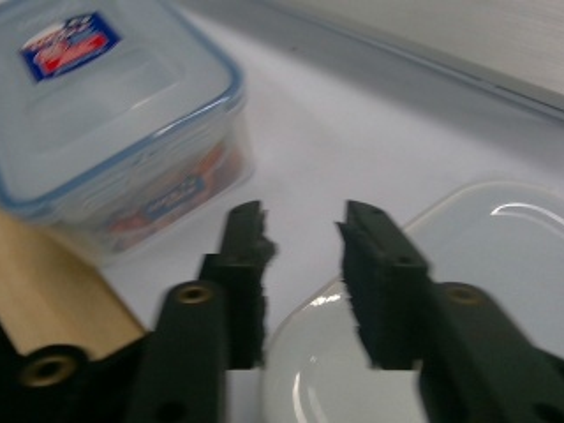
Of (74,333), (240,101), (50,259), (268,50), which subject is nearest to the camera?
(240,101)

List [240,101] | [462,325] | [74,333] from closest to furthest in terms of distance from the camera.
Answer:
[462,325]
[240,101]
[74,333]

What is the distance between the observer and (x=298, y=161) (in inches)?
9.32

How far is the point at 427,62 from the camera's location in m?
0.259

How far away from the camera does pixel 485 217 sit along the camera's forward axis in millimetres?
202

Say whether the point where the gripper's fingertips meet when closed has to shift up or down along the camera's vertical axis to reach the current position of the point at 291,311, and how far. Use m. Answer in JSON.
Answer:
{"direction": "down", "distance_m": 0.042}

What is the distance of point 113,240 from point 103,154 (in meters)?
0.051

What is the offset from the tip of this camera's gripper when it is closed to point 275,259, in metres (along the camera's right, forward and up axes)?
(-0.009, 0.091, -0.019)

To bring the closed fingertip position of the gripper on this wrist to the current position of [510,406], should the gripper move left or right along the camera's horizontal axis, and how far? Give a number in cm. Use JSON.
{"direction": "right", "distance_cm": 2.2}

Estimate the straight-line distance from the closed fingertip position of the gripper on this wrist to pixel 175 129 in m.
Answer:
0.087

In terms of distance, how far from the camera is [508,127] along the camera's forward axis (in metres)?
0.230

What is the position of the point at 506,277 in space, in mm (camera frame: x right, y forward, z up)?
(106, 184, -31)

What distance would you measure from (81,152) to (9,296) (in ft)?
0.427

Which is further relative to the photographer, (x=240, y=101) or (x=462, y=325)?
(x=240, y=101)

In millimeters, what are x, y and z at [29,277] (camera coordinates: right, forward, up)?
(-159, 235, -42)

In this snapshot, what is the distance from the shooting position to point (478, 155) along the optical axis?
0.222 metres

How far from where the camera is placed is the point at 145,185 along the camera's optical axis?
0.584 feet

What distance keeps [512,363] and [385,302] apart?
0.024 metres

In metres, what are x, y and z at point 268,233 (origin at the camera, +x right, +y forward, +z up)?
(-0.007, 0.213, -0.012)

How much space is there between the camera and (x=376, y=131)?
241mm

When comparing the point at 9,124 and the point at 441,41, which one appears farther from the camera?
the point at 441,41

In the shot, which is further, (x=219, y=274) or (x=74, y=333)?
(x=74, y=333)

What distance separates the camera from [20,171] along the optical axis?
16.3cm

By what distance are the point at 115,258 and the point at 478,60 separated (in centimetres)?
24.7

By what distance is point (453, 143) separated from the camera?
0.229 meters

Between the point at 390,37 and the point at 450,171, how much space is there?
0.112 meters

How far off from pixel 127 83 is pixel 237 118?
5.6 centimetres
